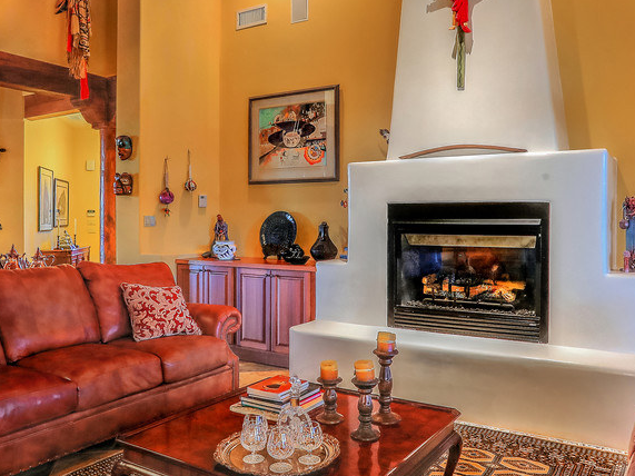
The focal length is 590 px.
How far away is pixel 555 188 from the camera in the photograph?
376cm

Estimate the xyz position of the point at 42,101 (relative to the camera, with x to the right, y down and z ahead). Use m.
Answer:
(-3.86, -1.93, 8.38)

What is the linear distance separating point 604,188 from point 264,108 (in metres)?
3.31

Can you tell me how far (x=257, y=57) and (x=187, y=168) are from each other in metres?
1.30

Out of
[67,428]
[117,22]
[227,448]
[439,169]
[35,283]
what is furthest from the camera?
[117,22]

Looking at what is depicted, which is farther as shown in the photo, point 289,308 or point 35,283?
point 289,308

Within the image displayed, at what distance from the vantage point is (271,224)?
18.6 feet

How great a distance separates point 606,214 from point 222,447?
2727 mm

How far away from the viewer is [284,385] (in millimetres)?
2588

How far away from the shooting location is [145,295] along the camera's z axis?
3.78 meters

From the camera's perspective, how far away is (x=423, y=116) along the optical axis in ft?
14.1

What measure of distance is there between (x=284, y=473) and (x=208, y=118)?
15.2 ft

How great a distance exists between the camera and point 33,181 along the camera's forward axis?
922 cm

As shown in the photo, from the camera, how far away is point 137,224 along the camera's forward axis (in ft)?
18.6

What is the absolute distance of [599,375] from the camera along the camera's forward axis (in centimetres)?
330

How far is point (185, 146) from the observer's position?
5.87 metres

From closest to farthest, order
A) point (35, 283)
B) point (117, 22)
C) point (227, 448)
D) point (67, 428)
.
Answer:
point (227, 448)
point (67, 428)
point (35, 283)
point (117, 22)

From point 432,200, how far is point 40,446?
279cm

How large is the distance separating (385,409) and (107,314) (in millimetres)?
2024

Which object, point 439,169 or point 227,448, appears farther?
point 439,169

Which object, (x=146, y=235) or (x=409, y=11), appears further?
(x=146, y=235)

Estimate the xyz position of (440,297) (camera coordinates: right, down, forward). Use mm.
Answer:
(895, 424, 4298)

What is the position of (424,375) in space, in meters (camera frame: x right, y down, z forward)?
(0.70, 0.89, 3.90)
